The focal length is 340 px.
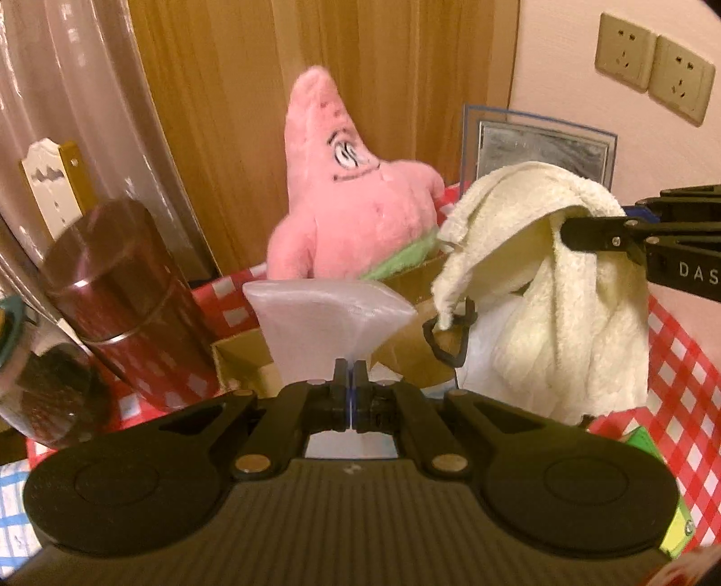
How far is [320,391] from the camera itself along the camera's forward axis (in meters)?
0.101

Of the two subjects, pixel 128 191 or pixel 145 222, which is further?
pixel 128 191

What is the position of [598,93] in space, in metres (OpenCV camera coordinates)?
(0.333, -0.259, 0.303)

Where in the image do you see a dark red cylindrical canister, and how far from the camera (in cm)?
(117, 289), 18.8 cm

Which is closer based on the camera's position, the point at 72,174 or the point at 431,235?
the point at 431,235

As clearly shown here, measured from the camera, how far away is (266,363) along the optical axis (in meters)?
0.321

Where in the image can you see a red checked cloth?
[685, 361]

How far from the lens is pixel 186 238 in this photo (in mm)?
1205

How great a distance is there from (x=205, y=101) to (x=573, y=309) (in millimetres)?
334

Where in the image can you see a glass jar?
[41, 388]

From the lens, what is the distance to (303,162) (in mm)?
299

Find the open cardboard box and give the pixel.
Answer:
(239, 361)

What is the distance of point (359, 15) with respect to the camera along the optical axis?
26.6 centimetres

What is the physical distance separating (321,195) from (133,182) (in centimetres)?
102.6

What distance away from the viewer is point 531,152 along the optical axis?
0.336m

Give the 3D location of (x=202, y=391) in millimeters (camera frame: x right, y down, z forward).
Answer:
(-145, 103, 294)

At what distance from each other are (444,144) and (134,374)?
1.569 feet

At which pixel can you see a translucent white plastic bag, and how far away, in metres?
(329, 311), 0.148 metres

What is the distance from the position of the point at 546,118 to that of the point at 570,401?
0.332 m

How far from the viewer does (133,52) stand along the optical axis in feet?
2.220

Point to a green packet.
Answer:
[676,532]

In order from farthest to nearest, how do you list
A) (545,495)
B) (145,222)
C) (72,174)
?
(72,174) → (145,222) → (545,495)

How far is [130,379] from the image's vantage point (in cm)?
24.4
